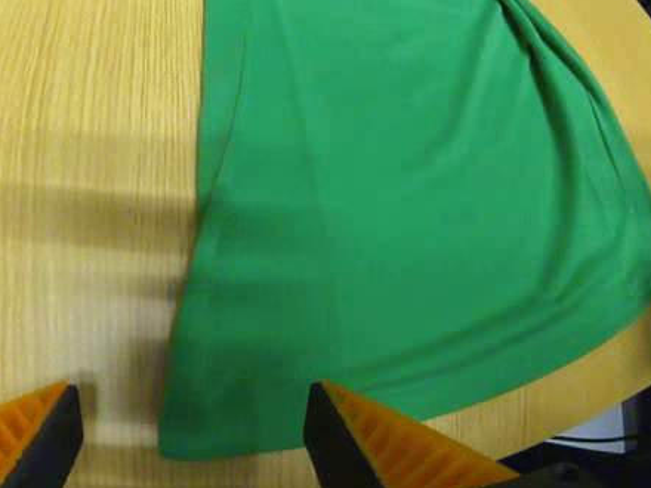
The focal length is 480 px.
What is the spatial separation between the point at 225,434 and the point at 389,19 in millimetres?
266

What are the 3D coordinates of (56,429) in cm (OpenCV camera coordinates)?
(-7.1, 6.2, 10.8)

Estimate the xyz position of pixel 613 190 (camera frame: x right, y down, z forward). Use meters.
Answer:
(0.199, -0.036, 0.278)

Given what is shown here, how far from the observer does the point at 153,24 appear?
0.201 metres

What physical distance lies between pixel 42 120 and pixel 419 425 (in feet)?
0.623

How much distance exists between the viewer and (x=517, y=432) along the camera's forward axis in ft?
0.675

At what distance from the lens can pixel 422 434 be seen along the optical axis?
11.8 cm

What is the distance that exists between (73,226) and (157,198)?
35 millimetres

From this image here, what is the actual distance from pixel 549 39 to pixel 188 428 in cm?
37.6

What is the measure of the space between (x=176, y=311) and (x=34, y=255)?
2.31 inches

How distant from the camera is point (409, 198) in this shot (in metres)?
0.217

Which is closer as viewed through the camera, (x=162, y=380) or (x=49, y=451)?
(x=49, y=451)

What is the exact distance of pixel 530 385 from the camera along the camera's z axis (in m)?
0.216

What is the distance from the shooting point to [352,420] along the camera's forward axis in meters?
0.124

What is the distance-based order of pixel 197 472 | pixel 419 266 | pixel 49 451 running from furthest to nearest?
pixel 419 266 > pixel 197 472 > pixel 49 451

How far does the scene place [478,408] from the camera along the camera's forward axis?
0.200m

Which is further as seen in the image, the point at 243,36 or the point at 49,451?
the point at 243,36

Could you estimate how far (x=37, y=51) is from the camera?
0.569ft

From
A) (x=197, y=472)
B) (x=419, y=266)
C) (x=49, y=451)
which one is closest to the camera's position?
(x=49, y=451)

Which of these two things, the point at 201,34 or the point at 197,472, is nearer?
the point at 197,472

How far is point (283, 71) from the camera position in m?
0.216

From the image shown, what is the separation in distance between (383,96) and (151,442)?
0.209 metres

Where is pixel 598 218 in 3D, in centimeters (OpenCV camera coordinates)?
(17.4, -1.4, 26.2)
